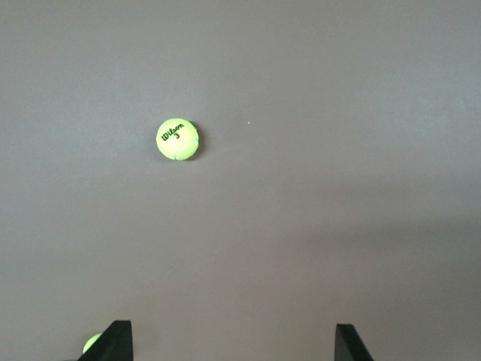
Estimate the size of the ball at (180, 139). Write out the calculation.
Real size ≈ 6.7 cm
Opposite edges: (156, 139), (198, 139)
Size in the image = 198 - 156 = 42 px
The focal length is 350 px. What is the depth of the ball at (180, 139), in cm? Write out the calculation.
Depth = focal length * real size / size in the image = 350 * 6.7 / 42 = 55.8 cm
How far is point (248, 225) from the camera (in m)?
0.64
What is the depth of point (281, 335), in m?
0.68
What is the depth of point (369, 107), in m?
0.60
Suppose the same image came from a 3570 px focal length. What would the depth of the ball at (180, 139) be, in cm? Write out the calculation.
Depth = focal length * real size / size in the image = 3570 * 6.7 / 42 = 569.5 cm
